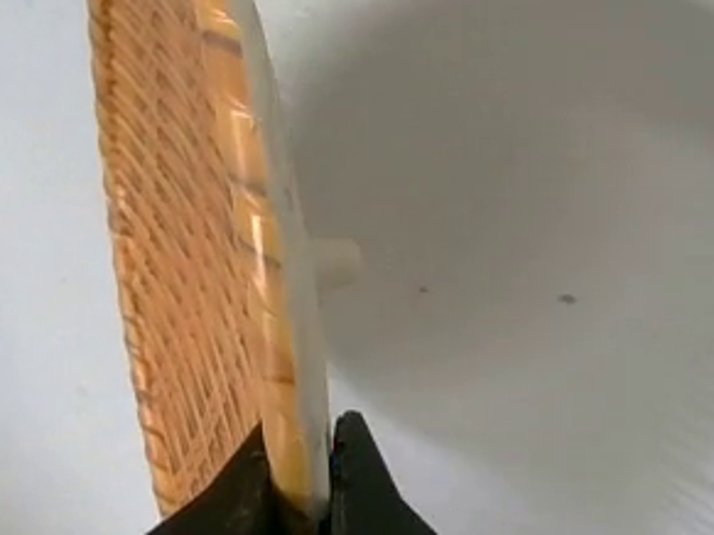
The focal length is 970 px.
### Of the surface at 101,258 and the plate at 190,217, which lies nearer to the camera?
The plate at 190,217, it seems.

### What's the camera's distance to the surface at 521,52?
Maybe 24.5 centimeters.

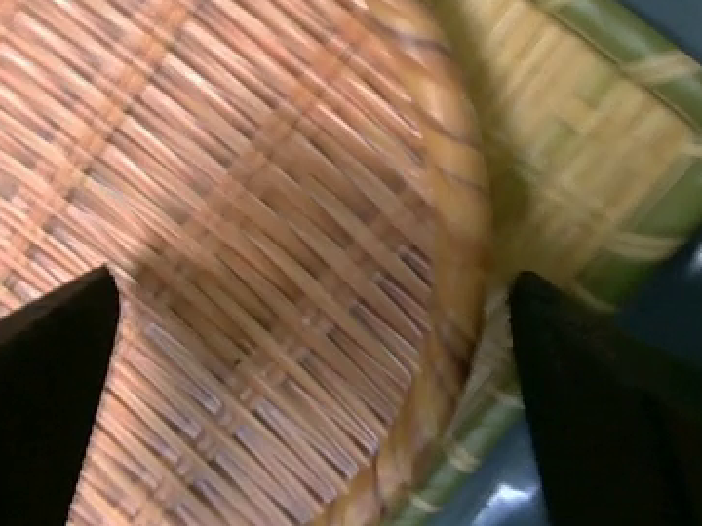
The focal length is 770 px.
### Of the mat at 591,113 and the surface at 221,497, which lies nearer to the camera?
The mat at 591,113, it seems.

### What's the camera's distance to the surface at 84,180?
Maybe 15.6 centimeters.

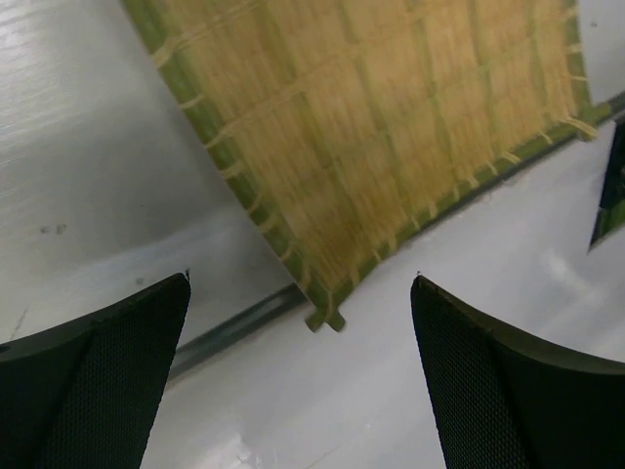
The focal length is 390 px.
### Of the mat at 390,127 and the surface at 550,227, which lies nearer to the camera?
The mat at 390,127, it seems.

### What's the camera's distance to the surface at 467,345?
Maybe 9.3 centimeters.

